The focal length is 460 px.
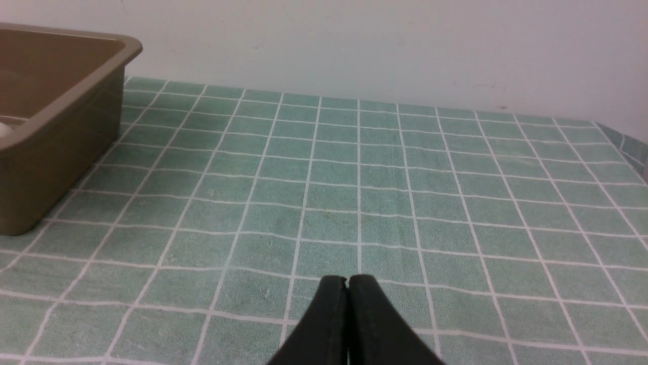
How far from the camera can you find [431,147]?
0.49 meters

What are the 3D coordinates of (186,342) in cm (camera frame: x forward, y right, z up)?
(27.5, -8.8, -9.1)

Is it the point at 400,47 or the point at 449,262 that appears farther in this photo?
the point at 400,47

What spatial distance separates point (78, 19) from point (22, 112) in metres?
0.15

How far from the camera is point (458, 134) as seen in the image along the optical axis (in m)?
0.52

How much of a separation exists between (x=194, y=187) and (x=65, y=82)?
185mm

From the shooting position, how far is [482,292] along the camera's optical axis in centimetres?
32.9

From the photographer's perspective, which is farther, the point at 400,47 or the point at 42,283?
the point at 400,47

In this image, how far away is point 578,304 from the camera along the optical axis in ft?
1.07

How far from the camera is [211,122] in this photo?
0.50 metres

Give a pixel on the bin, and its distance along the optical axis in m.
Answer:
[61, 116], 0.315 m

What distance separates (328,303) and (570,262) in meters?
0.32

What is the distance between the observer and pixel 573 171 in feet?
1.56

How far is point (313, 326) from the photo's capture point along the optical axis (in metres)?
0.09

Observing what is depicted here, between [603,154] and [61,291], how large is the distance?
0.53 metres

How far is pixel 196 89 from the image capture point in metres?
0.57

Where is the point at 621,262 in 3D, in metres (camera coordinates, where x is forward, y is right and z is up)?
(0.366, 0.228, -0.057)
